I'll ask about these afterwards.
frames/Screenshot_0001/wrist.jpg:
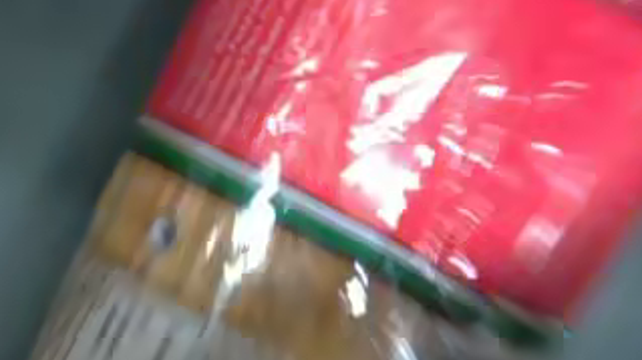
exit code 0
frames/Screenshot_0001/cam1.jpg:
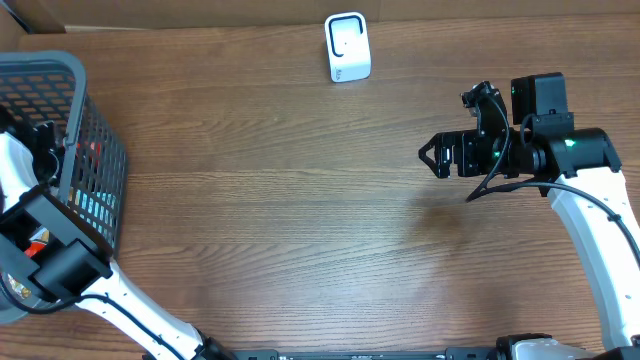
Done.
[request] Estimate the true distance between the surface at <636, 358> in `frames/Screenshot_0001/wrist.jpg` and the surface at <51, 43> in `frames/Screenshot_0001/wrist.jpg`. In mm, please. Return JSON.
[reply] {"value_mm": 132}
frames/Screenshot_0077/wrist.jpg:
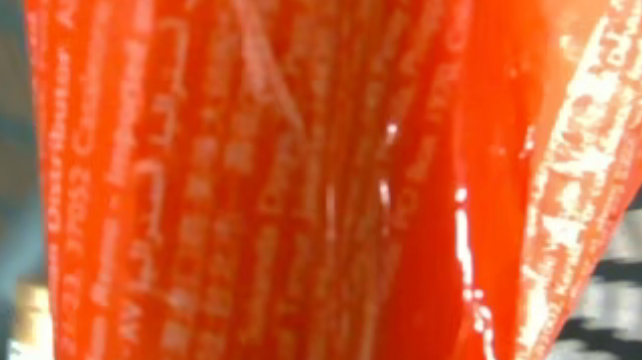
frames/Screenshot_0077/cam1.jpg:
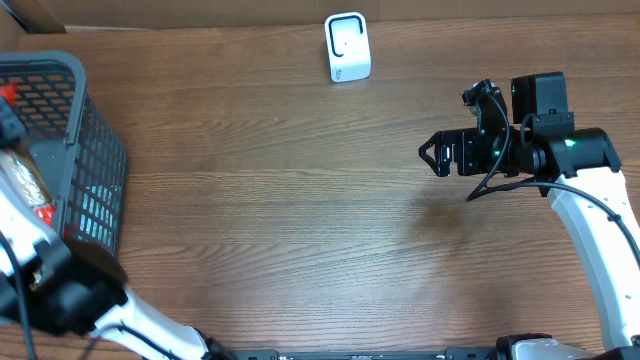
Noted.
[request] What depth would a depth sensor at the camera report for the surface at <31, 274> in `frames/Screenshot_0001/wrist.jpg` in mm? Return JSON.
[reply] {"value_mm": 128}
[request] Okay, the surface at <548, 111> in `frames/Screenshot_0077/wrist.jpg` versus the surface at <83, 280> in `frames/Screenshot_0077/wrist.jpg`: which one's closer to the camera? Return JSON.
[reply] {"value": "surface at <83, 280> in `frames/Screenshot_0077/wrist.jpg`"}
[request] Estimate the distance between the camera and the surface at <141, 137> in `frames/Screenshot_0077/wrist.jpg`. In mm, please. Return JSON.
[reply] {"value_mm": 62}
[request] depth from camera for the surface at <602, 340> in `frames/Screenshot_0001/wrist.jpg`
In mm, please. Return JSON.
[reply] {"value_mm": 137}
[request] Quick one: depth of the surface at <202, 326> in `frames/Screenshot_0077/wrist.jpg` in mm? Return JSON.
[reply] {"value_mm": 63}
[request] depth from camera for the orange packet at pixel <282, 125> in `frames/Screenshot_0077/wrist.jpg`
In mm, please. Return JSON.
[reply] {"value_mm": 63}
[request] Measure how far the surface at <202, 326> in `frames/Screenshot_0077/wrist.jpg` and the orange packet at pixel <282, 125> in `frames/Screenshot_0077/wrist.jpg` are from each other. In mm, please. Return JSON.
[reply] {"value_mm": 21}
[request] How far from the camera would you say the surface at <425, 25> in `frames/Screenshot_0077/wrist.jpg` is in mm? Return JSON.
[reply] {"value_mm": 69}
